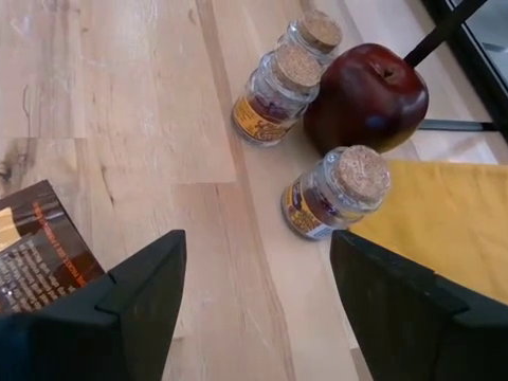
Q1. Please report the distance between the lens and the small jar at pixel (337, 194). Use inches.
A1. roughly 7.0 inches

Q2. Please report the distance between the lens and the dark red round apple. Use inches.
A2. roughly 7.8 inches

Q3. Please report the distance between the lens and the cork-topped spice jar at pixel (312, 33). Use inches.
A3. roughly 8.4 inches

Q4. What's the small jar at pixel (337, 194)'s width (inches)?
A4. roughly 1.5 inches

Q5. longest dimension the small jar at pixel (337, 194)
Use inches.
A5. roughly 2.6 inches

